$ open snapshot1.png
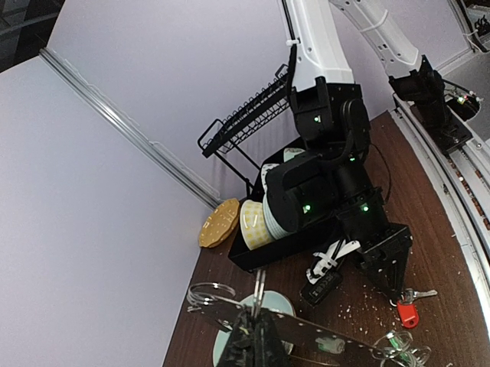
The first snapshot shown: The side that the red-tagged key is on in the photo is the right.
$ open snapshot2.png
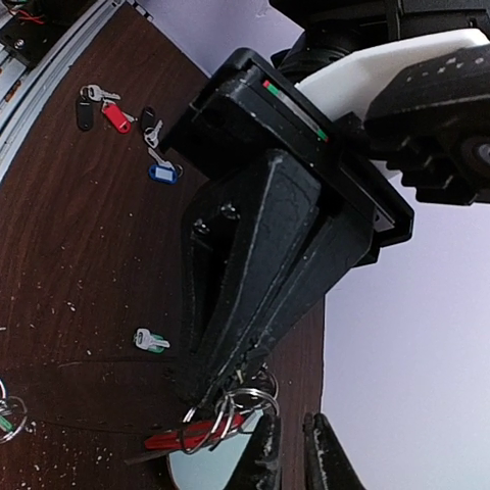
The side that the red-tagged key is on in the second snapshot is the left.
